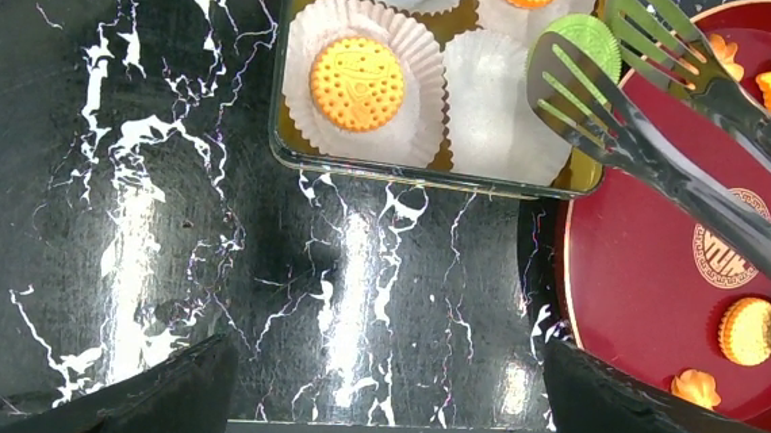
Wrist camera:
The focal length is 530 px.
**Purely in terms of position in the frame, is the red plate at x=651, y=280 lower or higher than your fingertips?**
higher

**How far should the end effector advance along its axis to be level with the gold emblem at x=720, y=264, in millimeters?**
around 168 mm

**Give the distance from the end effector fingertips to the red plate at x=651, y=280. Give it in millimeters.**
around 269 mm

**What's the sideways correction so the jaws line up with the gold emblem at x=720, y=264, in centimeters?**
22.7 cm to the right

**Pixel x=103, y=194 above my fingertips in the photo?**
yes

